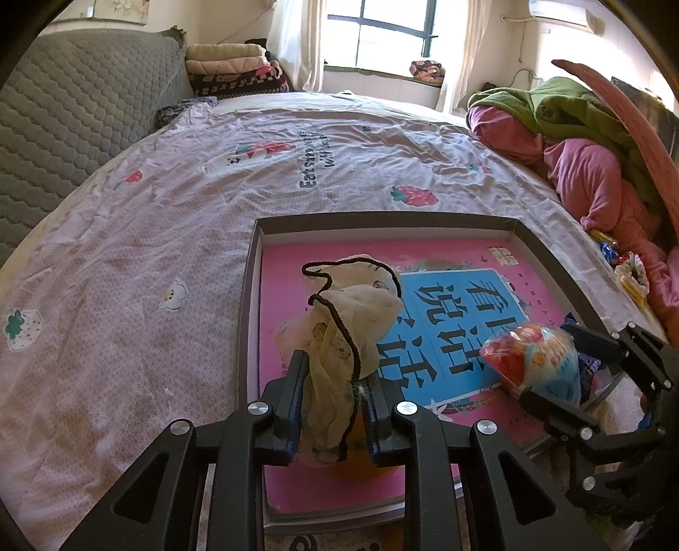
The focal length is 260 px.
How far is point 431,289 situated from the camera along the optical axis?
0.687ft

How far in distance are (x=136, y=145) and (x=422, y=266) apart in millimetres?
780

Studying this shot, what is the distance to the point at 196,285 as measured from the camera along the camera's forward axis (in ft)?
0.624

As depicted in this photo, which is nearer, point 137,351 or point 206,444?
point 206,444

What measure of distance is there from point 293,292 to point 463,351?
13.5 cm

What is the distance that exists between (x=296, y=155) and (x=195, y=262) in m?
0.269

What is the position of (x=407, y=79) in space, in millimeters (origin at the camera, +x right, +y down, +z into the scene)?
(752, -2212, 1997)

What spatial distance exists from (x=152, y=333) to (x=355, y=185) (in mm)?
294

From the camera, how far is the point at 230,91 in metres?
1.186

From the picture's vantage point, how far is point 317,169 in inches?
14.01

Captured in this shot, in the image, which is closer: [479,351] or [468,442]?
[468,442]

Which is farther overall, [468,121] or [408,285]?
[468,121]

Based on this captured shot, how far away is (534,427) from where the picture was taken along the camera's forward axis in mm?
124

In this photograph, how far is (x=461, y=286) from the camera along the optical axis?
21.4cm

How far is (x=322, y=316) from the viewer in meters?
0.098

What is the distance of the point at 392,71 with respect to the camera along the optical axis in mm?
1940

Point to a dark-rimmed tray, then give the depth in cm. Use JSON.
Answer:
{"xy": [382, 220], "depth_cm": 24.2}

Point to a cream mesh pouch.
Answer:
(352, 313)

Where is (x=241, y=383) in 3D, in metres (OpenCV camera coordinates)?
(-0.048, 0.048, 0.122)
